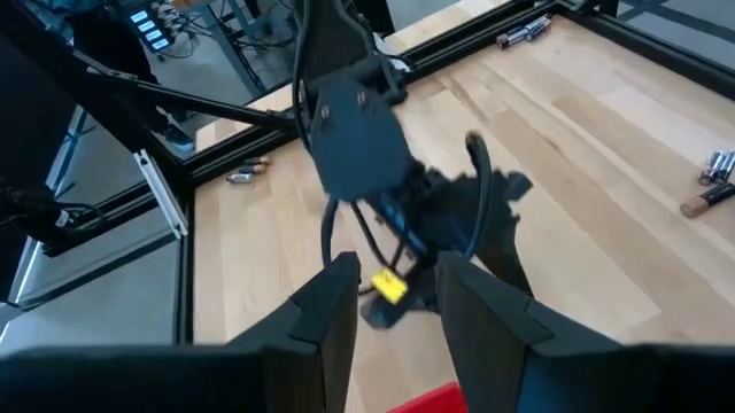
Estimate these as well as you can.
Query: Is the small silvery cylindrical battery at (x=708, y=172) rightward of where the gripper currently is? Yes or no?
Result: yes
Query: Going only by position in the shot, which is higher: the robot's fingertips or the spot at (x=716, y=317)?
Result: The robot's fingertips are higher in the shot.
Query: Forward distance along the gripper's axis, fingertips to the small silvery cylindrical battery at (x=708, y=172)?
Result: 277 mm in the pointing direction.
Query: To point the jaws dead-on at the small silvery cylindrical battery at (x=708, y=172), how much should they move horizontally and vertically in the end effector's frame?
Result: The gripper should go 344 mm right and 49 mm down.
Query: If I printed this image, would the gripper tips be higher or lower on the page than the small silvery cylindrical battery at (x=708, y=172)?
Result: The gripper tips are lower in the image.
